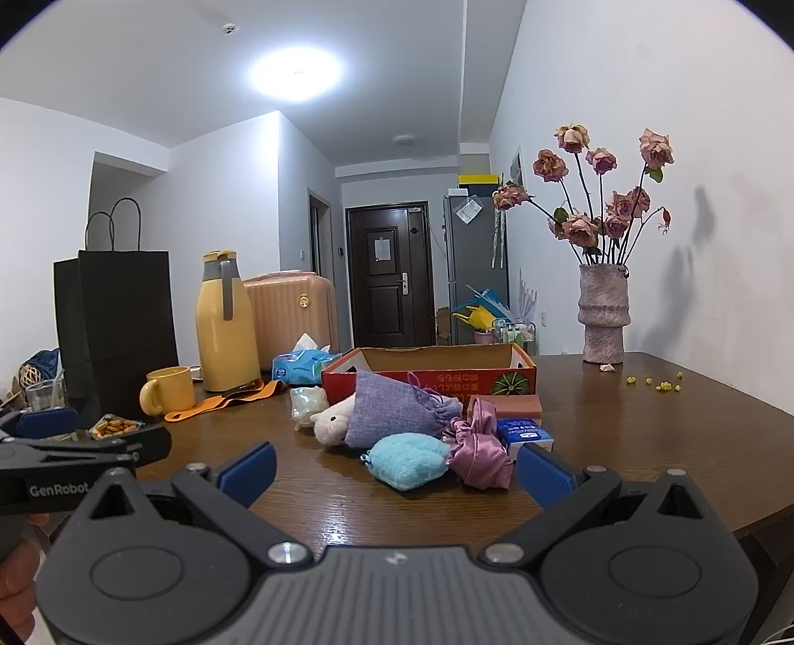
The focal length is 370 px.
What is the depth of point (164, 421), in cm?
55.6
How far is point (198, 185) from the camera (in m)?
2.930
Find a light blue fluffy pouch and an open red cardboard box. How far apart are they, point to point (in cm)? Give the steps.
Light blue fluffy pouch: at (408, 459), depth ≈ 34.2 cm
Open red cardboard box: at (516, 378), depth ≈ 52.0 cm
Offset across the image ≈ 17.6 cm
Depth offset = 52.0 - 34.2 = 17.8 cm
Total distance = √(offset across the image² + depth offset²) = √(17.6² + 17.8²) = 25.0 cm
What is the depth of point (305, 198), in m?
3.575
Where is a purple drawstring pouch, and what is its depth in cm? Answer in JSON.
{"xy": [392, 410], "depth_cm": 41.4}
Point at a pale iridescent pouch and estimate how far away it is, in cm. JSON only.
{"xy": [305, 402], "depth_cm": 50.2}
